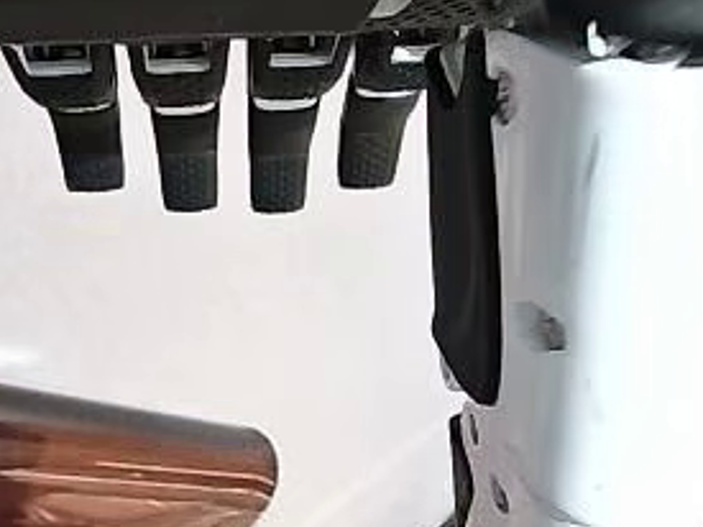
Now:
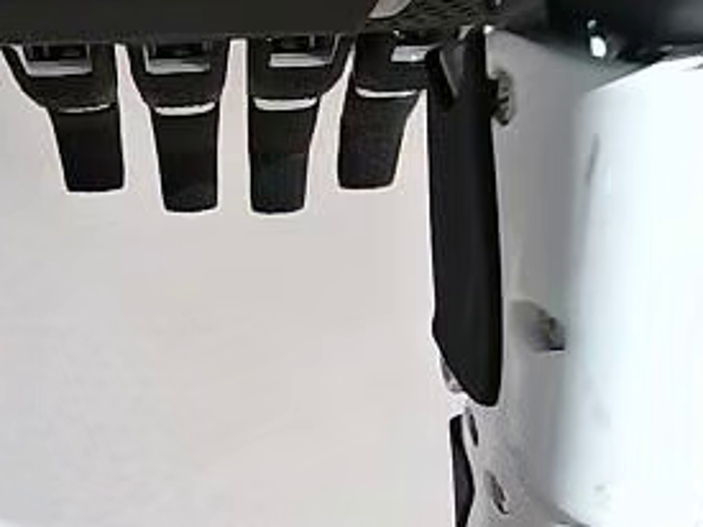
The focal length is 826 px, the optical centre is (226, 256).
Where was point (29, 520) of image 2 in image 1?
out of view
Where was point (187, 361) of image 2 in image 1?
[49, 155]
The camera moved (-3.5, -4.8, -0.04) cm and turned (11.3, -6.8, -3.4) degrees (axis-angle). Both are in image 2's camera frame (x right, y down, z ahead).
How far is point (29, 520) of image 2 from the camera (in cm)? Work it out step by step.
In image 1: out of view, so can't triangulate
Depth by eye ≈ 65.6 cm
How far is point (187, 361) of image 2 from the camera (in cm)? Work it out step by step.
In image 1: (49, 155)
Lens distortion: small
Without the rotation = (49, 155) rotated by (-11.3, 6.8, 3.4) degrees = (152, 312)
Parallax in y = 312 − 361 = -49 px
Pixels from centre = 312 − 256 = 56 px
Depth = (focal length × move down − pixels from centre × move ahead) ÷ parallax = (826 × (-4.8) − 56 × (-0.04)) ÷ (-49) = (-3964.8 − (-2.24)) ÷ (-49) = -3962.56 ÷ (-49) = 80.9 cm
